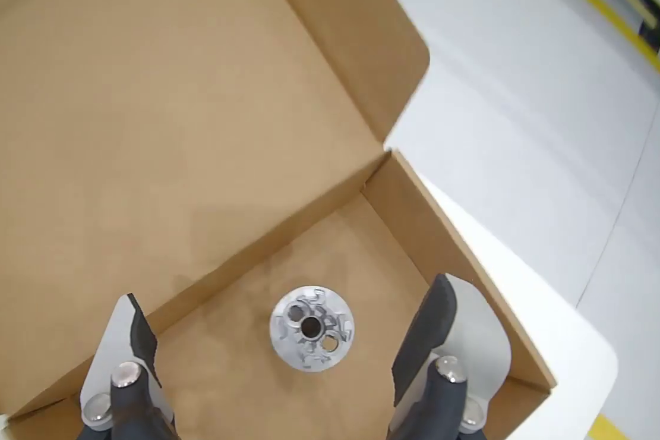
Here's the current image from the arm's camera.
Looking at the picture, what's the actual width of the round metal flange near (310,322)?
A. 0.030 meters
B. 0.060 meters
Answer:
B
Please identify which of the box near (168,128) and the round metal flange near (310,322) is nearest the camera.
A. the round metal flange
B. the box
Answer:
B
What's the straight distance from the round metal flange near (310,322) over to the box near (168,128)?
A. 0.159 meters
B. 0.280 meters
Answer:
A
